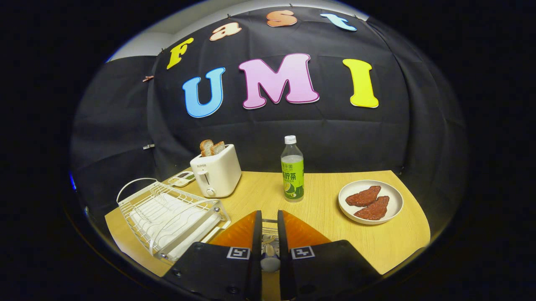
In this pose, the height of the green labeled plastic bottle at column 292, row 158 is 0.21 metres.
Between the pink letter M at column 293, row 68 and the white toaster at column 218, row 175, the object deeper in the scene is the pink letter M.
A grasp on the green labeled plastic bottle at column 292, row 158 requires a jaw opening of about 0.05 metres.
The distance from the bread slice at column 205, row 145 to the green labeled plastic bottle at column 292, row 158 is 0.32 metres.
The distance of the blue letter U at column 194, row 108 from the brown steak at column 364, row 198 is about 0.88 metres.
